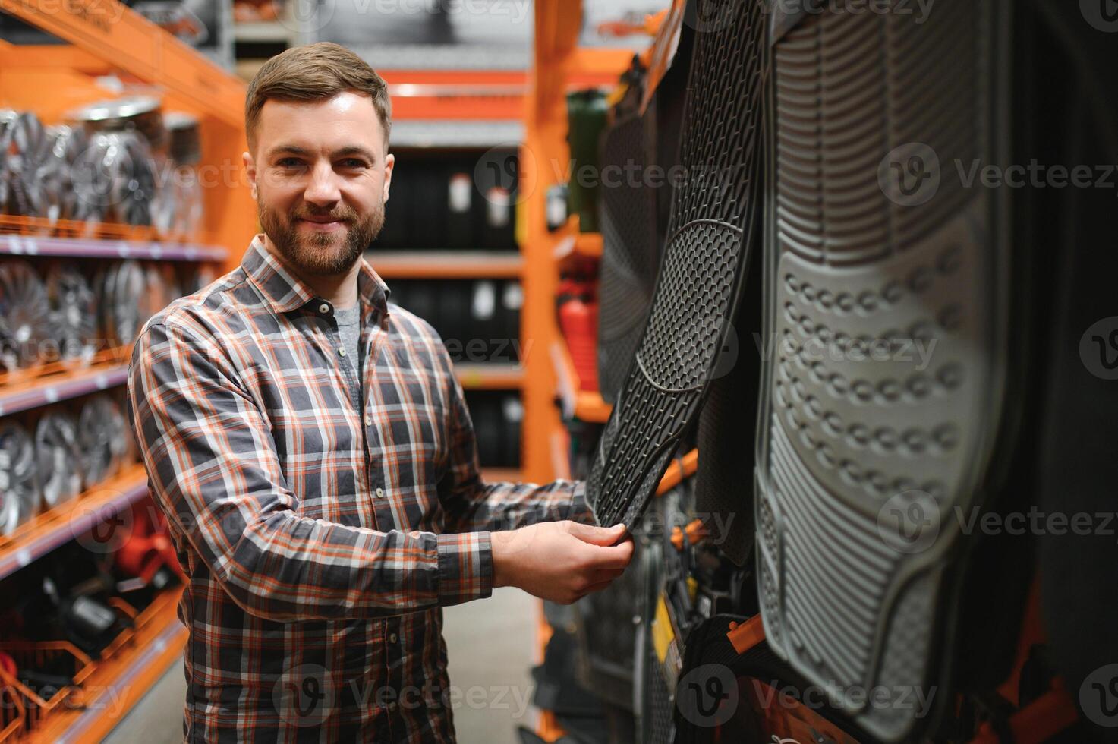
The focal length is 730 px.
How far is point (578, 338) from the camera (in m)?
2.207
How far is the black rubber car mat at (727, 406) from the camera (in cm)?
84.8
